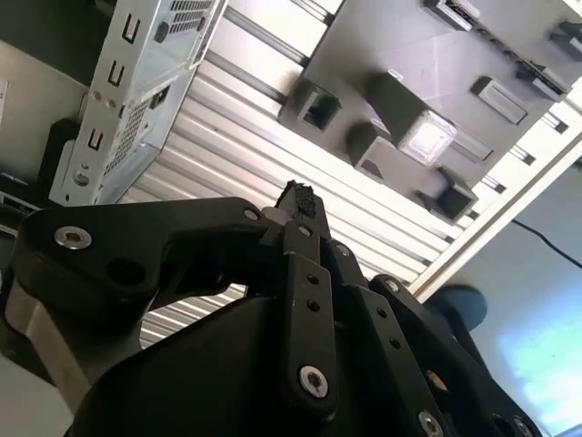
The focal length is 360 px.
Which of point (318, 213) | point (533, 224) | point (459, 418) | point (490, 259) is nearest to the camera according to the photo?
point (459, 418)

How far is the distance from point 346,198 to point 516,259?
137.9 centimetres

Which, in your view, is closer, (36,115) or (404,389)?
(404,389)

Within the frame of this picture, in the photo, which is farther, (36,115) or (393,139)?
(393,139)

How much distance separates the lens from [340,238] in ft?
1.399

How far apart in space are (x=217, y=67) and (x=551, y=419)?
2717 millimetres

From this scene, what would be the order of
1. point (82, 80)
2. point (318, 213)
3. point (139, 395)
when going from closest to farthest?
1. point (139, 395)
2. point (318, 213)
3. point (82, 80)

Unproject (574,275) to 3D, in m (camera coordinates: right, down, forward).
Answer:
(1.202, 0.244, 1.506)

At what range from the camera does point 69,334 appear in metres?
0.064

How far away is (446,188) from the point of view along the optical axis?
0.382 metres

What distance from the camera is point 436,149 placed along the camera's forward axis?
0.217 m

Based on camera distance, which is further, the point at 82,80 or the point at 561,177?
the point at 561,177

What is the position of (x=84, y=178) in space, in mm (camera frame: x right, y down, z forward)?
(-115, -22, 199)

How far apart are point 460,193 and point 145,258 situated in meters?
0.357

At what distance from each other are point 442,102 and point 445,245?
178 mm

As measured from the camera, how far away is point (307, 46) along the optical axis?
317 mm

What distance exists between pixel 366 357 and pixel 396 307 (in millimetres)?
30

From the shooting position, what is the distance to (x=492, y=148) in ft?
1.164

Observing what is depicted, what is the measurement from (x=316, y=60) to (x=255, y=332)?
295 mm

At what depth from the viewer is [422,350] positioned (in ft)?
0.313

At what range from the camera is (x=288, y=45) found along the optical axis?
31.7cm

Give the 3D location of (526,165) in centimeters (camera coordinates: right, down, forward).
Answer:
(24.9, -5.5, 37.5)

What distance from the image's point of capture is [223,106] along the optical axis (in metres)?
0.345
